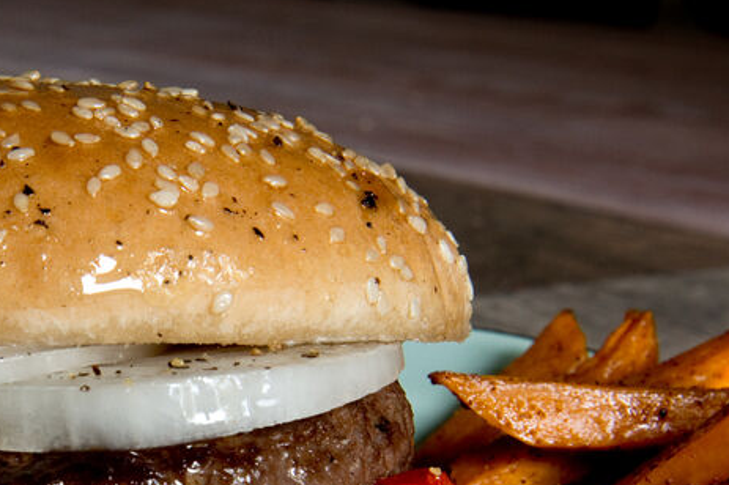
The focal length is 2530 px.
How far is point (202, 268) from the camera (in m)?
0.343
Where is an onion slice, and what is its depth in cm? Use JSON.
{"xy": [161, 396], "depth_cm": 33.8}
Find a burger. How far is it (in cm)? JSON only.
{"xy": [49, 463], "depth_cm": 34.1}
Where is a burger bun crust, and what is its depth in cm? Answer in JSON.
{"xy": [49, 225], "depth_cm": 34.0}
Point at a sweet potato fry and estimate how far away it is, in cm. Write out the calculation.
Position in the image: (584, 410)
Opposite edges: (430, 375), (710, 416)
Size in the image = sqrt((710 - 430)^2 + (416 - 375)^2) = 283 px
Physical size: about 4.4 cm
Distance from the camera = focal length * physical size / size in the image = 2530 * 4.4 / 283 = 39.3 cm
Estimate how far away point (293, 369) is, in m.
0.346
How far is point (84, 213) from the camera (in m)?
0.342
